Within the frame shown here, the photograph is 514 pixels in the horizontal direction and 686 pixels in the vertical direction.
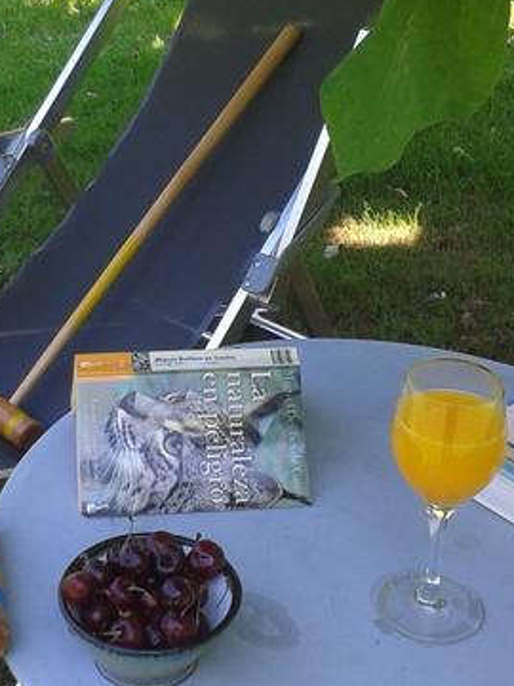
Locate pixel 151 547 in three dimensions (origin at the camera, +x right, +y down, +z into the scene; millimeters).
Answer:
(-108, 208, 1356)

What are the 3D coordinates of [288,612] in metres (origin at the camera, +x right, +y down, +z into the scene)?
(0.03, 0.29, 1.44)

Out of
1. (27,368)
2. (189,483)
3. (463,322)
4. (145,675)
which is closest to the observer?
(145,675)

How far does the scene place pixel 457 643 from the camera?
1.41 metres

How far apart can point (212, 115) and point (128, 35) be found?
87.8 inches

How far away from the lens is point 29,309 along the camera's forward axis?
283cm

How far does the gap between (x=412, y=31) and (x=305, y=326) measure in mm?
1929

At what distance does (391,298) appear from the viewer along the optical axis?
3.46 meters

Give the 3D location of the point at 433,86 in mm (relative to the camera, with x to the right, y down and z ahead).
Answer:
(147, -214, 1104)

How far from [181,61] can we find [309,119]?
0.42 metres

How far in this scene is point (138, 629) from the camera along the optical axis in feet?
4.22

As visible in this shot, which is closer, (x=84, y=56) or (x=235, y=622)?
(x=235, y=622)

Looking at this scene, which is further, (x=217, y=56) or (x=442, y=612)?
(x=217, y=56)

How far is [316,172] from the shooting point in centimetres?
236

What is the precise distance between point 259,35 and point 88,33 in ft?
1.26

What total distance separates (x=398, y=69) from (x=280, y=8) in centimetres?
188

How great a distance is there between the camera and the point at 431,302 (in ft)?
11.3

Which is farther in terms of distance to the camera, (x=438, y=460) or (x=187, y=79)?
(x=187, y=79)

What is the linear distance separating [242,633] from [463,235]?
2511 mm

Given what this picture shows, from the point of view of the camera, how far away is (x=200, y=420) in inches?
65.3

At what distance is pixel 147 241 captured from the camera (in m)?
2.86

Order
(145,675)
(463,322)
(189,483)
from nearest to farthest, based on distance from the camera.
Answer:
(145,675) < (189,483) < (463,322)

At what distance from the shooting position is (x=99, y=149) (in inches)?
164
